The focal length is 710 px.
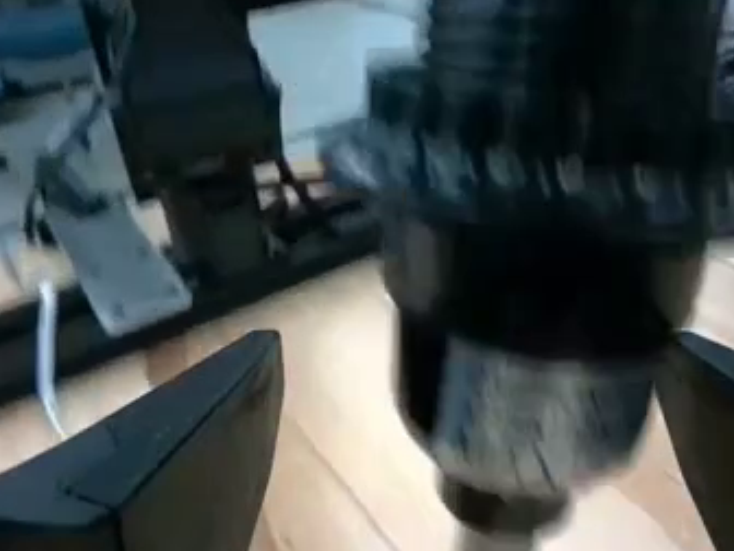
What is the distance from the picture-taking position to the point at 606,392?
0.284 feet

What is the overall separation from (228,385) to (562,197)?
0.04 m

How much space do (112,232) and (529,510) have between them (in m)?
0.40

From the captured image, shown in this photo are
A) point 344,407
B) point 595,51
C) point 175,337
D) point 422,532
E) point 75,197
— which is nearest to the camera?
point 595,51

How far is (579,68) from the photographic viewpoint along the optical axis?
0.246 feet

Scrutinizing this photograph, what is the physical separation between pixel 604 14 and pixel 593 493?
0.836 ft

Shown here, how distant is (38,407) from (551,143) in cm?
34.6

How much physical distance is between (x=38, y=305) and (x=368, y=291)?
0.611 feet

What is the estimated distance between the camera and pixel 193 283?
42.0 cm

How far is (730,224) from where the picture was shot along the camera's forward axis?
0.08 metres

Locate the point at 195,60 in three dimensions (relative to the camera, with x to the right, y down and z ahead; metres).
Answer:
(-0.082, -0.104, 0.340)

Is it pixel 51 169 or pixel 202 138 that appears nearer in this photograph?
pixel 202 138

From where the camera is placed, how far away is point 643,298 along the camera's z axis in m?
0.08

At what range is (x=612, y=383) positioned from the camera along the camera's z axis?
8.6cm

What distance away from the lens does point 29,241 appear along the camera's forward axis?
1.609 ft

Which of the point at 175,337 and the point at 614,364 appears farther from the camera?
the point at 175,337

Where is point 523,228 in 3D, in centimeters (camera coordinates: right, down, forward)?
(1.8, -0.5, 7.8)

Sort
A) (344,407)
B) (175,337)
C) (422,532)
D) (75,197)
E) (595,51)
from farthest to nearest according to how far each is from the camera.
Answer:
(75,197)
(175,337)
(344,407)
(422,532)
(595,51)

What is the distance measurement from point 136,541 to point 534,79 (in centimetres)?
6.0

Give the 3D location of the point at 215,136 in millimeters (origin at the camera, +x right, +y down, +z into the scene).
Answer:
(-77, -72, 365)

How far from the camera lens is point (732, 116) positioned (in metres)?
0.08

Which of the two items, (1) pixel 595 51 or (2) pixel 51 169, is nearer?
(1) pixel 595 51

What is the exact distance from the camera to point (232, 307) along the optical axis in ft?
1.36
